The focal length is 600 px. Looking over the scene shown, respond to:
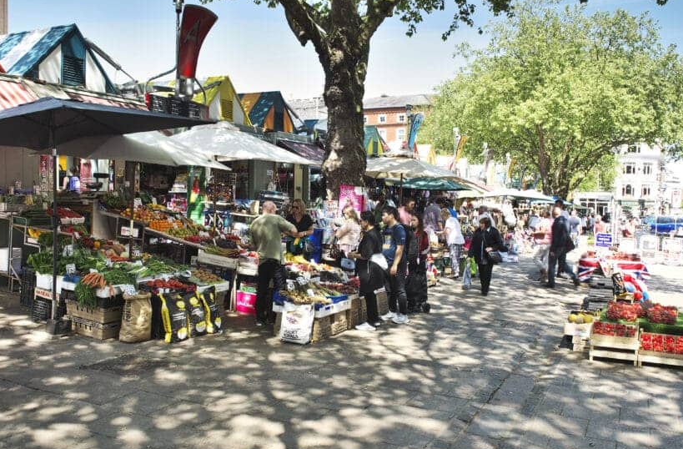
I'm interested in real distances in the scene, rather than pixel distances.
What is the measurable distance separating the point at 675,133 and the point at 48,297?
33.4m

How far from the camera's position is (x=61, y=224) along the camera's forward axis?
950cm

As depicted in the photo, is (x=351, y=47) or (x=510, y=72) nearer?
(x=351, y=47)

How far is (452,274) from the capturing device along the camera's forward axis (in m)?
15.4

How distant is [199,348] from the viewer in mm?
7603

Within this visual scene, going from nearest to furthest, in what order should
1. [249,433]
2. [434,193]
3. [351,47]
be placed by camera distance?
[249,433]
[351,47]
[434,193]

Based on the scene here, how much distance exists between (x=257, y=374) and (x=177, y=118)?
12.5ft

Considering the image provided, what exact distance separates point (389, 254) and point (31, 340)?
640cm

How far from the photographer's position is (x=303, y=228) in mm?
11305

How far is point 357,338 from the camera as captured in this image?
8.60m

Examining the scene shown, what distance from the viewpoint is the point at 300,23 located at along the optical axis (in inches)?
487

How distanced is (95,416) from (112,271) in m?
2.88

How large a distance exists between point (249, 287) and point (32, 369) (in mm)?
3666

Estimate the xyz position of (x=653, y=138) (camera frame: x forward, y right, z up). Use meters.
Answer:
(33.63, 17.45, 4.79)

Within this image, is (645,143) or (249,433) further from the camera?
(645,143)

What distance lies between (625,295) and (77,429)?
786 cm

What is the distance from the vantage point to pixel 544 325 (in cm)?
1006

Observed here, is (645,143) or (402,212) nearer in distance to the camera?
(402,212)

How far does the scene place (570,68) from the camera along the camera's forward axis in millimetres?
31783

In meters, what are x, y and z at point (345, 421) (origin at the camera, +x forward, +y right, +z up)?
(5.43, 0.04, -1.79)

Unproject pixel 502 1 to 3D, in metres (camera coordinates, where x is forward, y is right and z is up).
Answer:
(15.42, 4.15, 5.76)

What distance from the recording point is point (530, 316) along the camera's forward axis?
10783 millimetres

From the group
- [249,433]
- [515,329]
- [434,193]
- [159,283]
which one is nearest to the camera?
[249,433]
